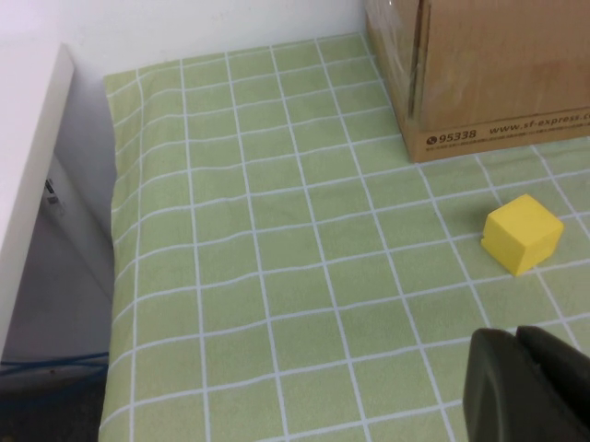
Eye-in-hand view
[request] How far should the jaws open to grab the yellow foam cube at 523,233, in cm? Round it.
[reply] About 5 centimetres, judging by the image.
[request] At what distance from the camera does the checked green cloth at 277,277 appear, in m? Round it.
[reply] Roughly 0.42 metres.
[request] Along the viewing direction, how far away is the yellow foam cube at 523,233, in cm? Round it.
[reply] It's 38 centimetres away.
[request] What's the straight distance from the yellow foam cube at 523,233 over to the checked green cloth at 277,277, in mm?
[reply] 175 millimetres or so.
